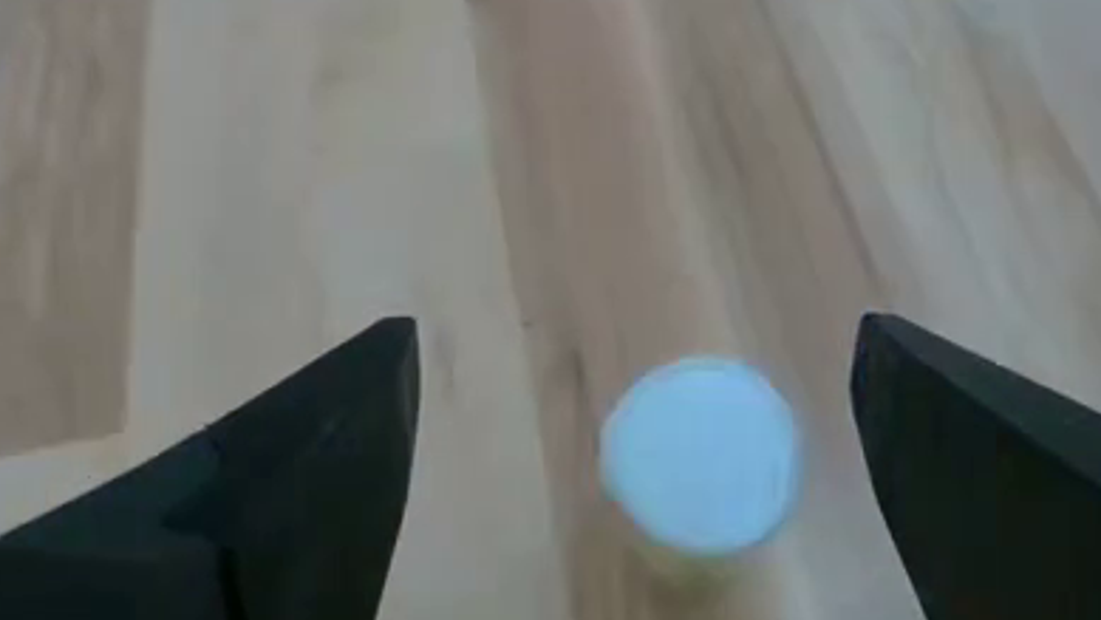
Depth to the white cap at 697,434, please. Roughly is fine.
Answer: Around 0.12m.
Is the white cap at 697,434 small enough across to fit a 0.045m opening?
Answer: Yes
